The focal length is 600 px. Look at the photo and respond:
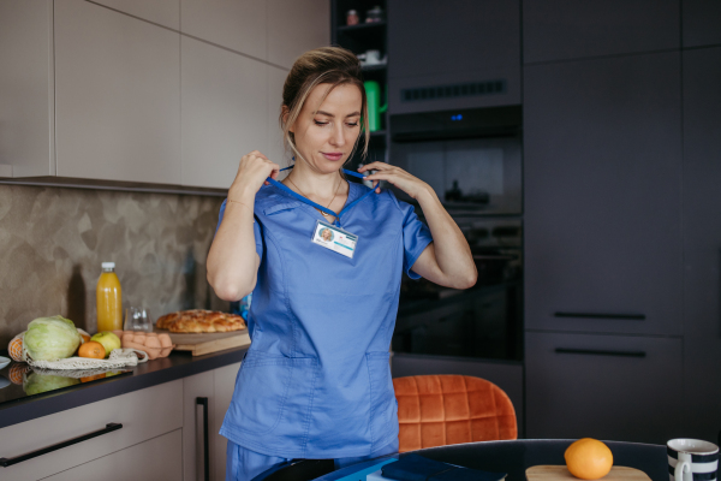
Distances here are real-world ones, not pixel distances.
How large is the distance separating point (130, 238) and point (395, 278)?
4.72ft

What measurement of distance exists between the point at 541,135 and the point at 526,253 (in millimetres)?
500

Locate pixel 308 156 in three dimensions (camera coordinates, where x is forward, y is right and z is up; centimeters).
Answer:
(125, -11, 17)

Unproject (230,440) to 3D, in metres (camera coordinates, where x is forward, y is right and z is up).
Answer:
(1.16, -0.25, -0.39)

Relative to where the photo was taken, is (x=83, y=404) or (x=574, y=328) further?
(x=574, y=328)

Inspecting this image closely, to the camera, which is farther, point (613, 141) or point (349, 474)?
point (613, 141)

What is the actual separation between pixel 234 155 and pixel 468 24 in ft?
3.88

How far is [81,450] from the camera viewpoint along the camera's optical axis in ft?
4.91

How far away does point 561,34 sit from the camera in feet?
8.13

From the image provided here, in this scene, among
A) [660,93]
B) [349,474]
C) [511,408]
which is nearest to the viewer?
[349,474]

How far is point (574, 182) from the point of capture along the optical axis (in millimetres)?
2457

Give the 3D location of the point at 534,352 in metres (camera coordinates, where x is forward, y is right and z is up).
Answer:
(2.52, 0.73, -0.47)

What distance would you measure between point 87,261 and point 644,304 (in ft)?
6.97

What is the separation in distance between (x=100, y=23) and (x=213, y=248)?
107 cm

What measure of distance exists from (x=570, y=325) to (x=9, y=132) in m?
2.13

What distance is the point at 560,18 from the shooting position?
2.48m

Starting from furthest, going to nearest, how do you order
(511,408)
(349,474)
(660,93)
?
(660,93), (511,408), (349,474)

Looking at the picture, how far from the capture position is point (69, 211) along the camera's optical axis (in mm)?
2078

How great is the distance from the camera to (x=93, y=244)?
7.12 feet

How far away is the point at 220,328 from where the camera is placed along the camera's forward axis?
215 centimetres

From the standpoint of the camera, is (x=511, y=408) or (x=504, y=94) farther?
(x=504, y=94)

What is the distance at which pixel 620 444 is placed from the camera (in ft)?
3.73

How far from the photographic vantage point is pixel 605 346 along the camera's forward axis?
241 centimetres
